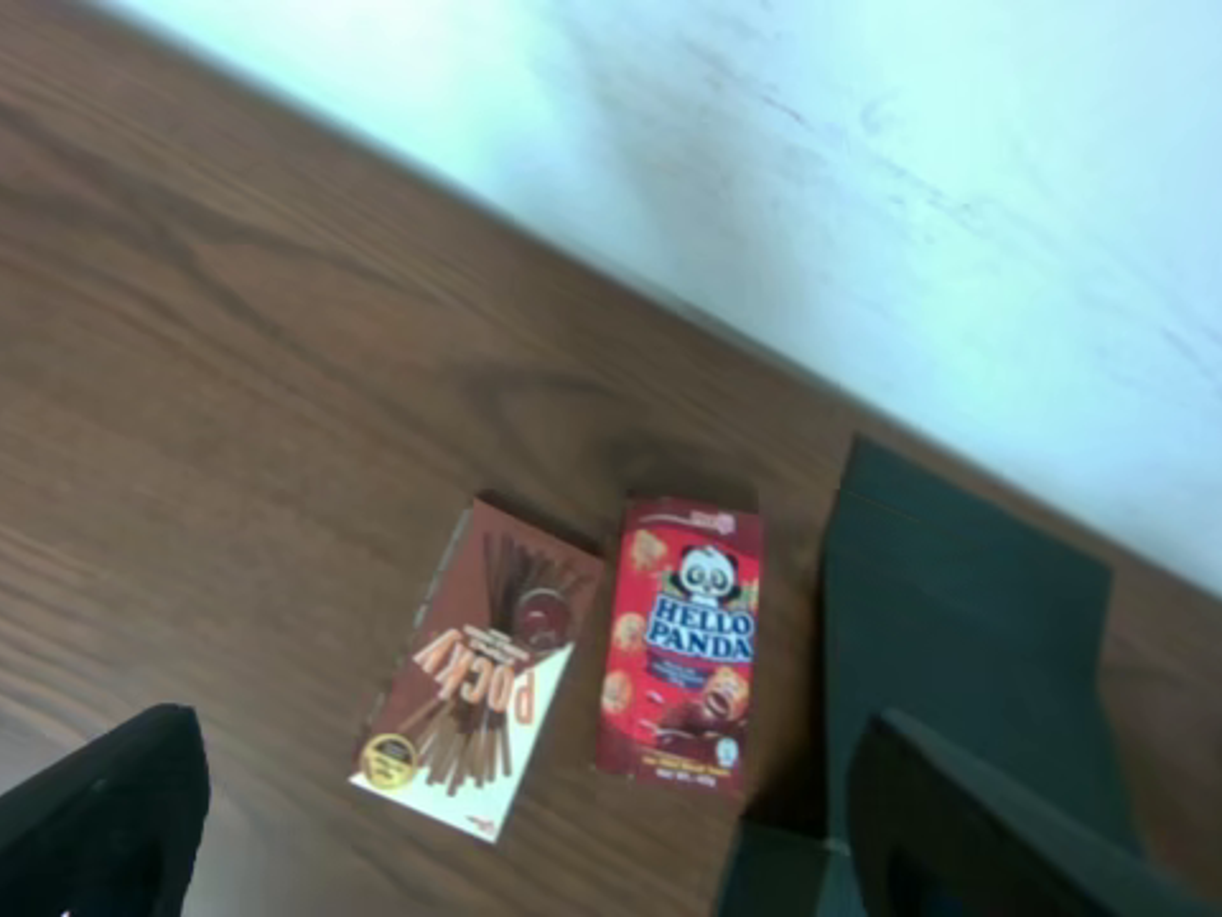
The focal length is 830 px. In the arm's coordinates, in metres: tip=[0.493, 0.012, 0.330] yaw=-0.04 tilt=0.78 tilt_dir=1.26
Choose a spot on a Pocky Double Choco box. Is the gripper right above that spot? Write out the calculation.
Pocky Double Choco box: pixel (449, 742)
Spot straight below the gripper: (342, 711)
Gap right in the picture ≈ 0.050 m
Gap up in the picture ≈ -0.014 m
Picture right, in the arm's axes = (cos(yaw), sin(yaw)) = (cos(-0.04), sin(-0.04)) = (0.999, -0.040)
Picture up, in the arm's axes = (-sin(yaw), cos(yaw)) = (0.040, 0.999)
Move = gap right × picture right + gap up × picture up = 0.050 × (0.999, -0.040) + (-0.014) × (0.040, 0.999) = (0.049, -0.016) m
Goal = tip + move = (0.493, 0.012) + (0.049, -0.016) = (0.542, -0.004) m
Distance to move = √(0.049² + (-0.016)²) = 0.052 m
Lined up (within 0.02 m)? 0.052 ≥ 0.02, so no
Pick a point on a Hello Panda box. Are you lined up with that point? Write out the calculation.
Hello Panda box: pixel (675, 699)
Spot straight below the gripper: (342, 711)
Gap right in the picture ≈ 0.159 m
Gap up in the picture ≈ 0.007 m
Picture right, in the arm's axes = (cos(yaw), sin(yaw)) = (cos(-0.04), sin(-0.04)) = (0.999, -0.040)
Picture up, in the arm's axes = (-sin(yaw), cos(yaw)) = (0.040, 0.999)
Move = gap right × picture right + gap up × picture up = 0.159 × (0.999, -0.040) + 0.007 × (0.040, 0.999) = (0.159, 0.001) m
Goal = tip + move = (0.493, 0.012) + (0.159, 0.001) = (0.652, 0.013) m
Distance to move = √(0.159² + 0.001²) = 0.159 m
Lined up (within 0.02 m)? 0.159 ≥ 0.02, so no
